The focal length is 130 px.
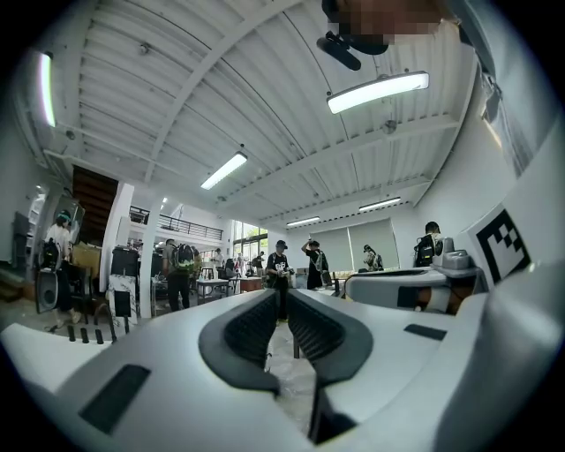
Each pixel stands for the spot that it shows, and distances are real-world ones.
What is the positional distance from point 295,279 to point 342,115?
549.3 centimetres

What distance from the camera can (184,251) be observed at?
6.160 ft

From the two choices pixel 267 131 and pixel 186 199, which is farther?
pixel 186 199

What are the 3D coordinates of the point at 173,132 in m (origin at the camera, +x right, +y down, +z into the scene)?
(-1.580, -1.345, 1.375)

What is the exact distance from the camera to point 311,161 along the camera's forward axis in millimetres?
2034

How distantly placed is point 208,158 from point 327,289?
111.59 inches

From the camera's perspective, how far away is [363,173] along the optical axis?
2525 millimetres

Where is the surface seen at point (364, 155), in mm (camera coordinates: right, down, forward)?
(1497, -1266, 2042)

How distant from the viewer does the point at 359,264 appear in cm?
464.9

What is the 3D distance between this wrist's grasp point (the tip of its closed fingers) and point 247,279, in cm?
411.0

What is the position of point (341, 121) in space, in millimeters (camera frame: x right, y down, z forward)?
(805, -1416, 1453)

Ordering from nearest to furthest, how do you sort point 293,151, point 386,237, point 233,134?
point 233,134 < point 293,151 < point 386,237

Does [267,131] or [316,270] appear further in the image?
[316,270]

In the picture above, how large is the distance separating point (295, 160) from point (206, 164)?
162.9cm

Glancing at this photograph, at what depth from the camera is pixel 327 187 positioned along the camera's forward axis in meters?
3.093

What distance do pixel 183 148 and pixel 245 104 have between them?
4.202 ft

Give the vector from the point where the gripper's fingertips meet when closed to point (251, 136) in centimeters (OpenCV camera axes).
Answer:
(-45.5, -133.6, 157.8)

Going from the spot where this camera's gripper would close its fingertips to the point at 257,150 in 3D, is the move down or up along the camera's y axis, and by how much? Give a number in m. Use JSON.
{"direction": "up", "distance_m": 1.252}

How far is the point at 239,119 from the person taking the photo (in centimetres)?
141.0

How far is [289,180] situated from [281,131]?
3.938 feet

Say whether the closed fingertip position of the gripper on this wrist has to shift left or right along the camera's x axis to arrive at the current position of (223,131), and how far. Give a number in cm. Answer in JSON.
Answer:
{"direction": "left", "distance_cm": 82.1}

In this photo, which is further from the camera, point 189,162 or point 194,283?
point 194,283

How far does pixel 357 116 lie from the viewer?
1338 mm

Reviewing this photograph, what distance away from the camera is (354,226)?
5048 mm

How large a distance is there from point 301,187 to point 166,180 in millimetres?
3131

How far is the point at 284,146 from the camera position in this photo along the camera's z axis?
1918mm

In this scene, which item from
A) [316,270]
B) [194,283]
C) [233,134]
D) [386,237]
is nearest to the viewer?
[233,134]
